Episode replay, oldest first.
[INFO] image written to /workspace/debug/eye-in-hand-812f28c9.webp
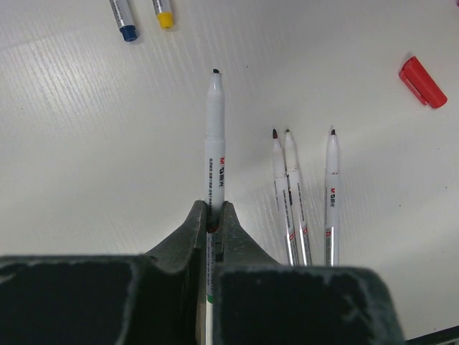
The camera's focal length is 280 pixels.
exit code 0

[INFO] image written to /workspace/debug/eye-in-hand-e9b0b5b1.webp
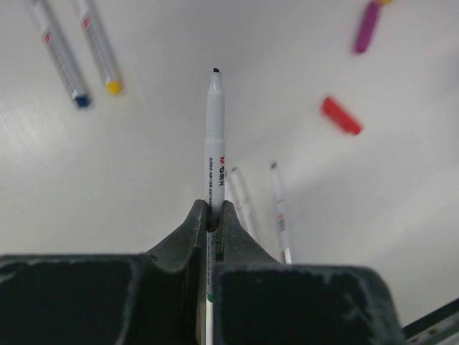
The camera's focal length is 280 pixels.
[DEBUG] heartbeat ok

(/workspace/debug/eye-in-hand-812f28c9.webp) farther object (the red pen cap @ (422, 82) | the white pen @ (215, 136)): the red pen cap
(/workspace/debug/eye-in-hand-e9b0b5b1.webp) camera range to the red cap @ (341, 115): 0.239 metres
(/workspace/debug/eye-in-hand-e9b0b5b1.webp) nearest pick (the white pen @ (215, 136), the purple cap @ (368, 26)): the white pen
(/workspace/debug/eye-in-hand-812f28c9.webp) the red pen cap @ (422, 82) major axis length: 0.043 metres
